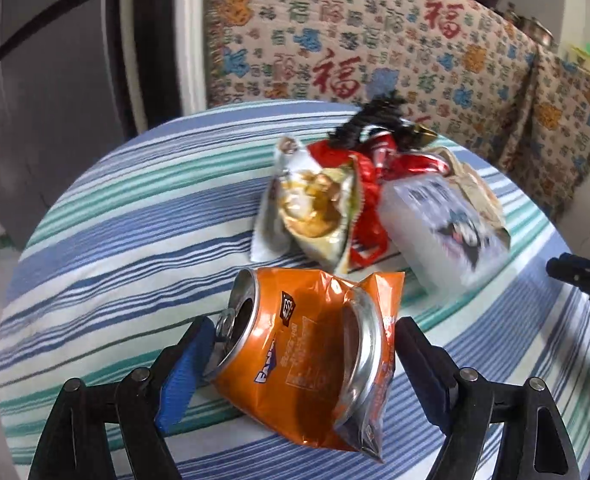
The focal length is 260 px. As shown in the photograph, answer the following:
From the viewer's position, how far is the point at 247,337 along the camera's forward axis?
0.085m

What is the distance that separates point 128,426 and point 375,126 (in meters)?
0.236

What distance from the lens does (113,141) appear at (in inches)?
19.73

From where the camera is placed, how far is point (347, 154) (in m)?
0.187

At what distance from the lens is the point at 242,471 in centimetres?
8.6

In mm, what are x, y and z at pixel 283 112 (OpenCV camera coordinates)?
(-18, -194, 367)

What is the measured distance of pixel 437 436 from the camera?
9.7 cm

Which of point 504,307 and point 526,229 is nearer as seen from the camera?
point 504,307

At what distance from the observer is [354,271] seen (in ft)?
0.564

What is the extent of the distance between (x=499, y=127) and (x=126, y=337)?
1.043 metres

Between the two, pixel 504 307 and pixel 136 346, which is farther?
pixel 504 307

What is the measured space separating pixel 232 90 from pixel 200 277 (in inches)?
20.66

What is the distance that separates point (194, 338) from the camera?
87 mm

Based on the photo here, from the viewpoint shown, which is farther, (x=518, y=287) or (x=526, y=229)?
(x=526, y=229)

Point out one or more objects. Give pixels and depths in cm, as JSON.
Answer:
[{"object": "crushed orange can", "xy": [301, 359], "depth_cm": 9.1}]

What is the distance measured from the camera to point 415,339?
8.4cm

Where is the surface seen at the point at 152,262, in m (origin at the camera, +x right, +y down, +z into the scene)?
(-0.098, 0.015, 0.163)

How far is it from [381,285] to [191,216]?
15.6cm
